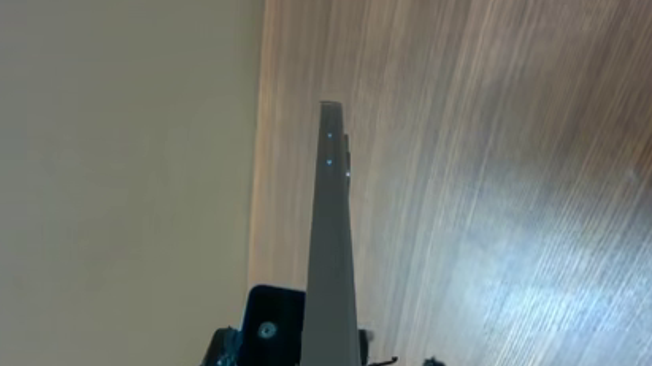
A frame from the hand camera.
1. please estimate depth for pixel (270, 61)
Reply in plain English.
Along the camera's viewing axis, pixel (270, 61) is 0.560 meters out.
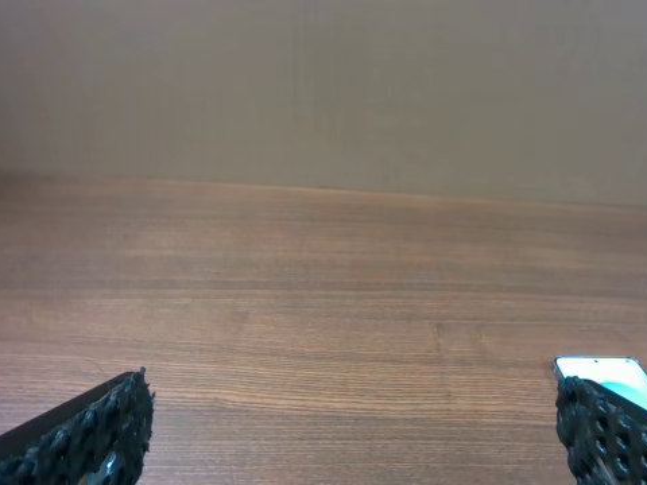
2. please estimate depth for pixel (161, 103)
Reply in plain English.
Along the camera's viewing axis, pixel (161, 103) is 0.587 meters out.
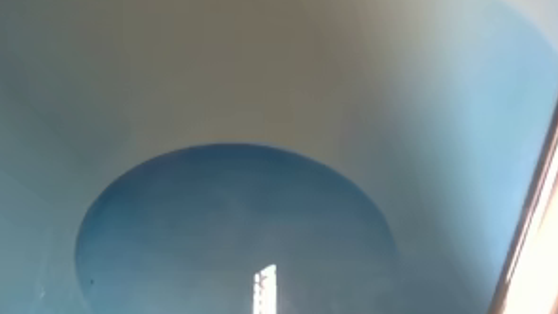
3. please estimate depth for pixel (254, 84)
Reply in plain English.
Along the camera's viewing axis, pixel (254, 84) is 0.067 meters out.
